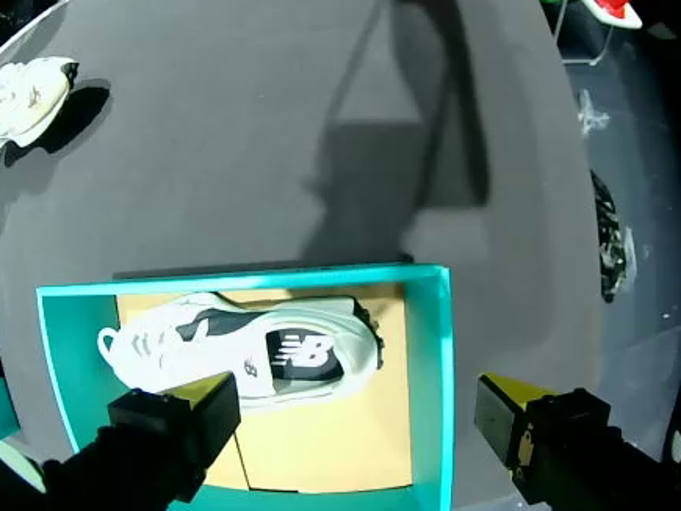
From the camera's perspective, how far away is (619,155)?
115.2cm

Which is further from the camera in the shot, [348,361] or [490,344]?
[490,344]

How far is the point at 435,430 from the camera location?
238mm

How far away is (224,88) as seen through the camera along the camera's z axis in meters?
0.360

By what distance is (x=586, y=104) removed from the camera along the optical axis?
1.156 metres

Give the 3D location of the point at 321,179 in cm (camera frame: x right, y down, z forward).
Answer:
(-2.1, -8.3, 35.8)

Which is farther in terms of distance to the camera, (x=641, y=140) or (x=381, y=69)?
(x=641, y=140)

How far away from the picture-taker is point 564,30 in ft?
3.783

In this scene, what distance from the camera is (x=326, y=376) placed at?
29.5 centimetres

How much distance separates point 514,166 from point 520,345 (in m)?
0.222

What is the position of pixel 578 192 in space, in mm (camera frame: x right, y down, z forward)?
(317, -88, 356)

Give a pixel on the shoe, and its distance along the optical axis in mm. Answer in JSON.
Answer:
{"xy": [243, 347], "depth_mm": 255}

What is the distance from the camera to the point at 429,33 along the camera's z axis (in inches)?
14.14

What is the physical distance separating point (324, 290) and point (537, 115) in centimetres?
35.7

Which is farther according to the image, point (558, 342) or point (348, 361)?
point (558, 342)

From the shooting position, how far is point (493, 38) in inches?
14.12

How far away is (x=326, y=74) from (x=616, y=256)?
152.7 centimetres

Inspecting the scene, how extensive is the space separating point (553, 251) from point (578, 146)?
0.162 metres
